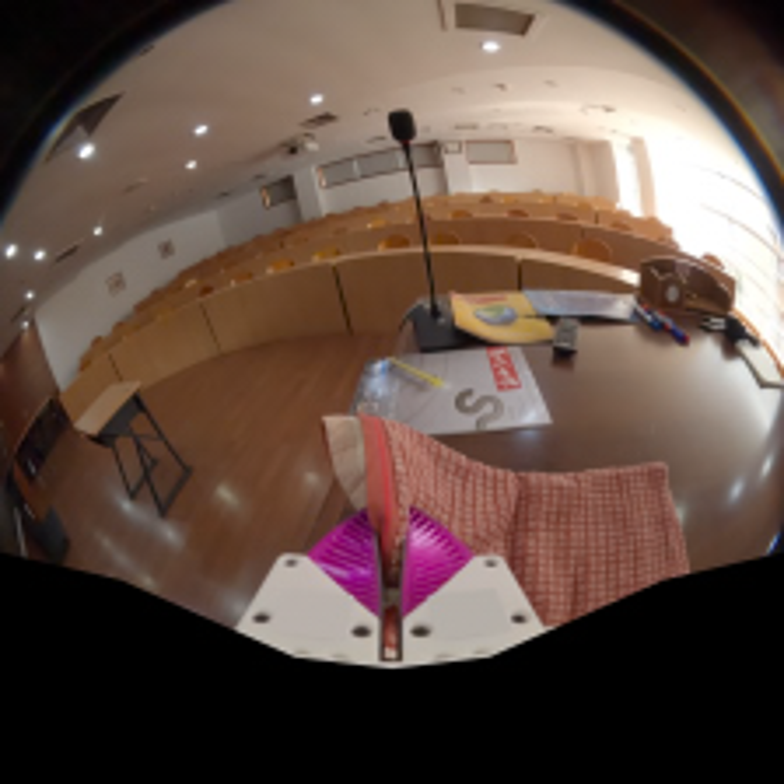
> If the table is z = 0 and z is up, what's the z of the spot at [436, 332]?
~16 millimeters
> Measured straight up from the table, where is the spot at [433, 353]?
~0 millimeters
